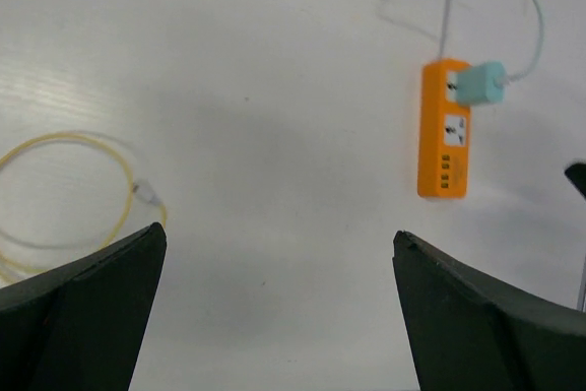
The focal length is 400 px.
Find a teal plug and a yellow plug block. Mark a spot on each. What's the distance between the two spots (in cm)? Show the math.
Teal plug: at (479, 83), depth ≈ 42.2 cm
Yellow plug block: at (443, 163), depth ≈ 44.6 cm
Offset in the image plane ≈ 8.9 cm
Depth offset = 44.6 - 42.2 = 2.4 cm
Total distance = √(offset in the image plane² + depth offset²) = √(8.9² + 2.4²) = 9.2 cm
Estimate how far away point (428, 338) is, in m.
0.11
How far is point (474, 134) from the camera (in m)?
0.51
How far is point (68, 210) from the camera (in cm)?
31.7
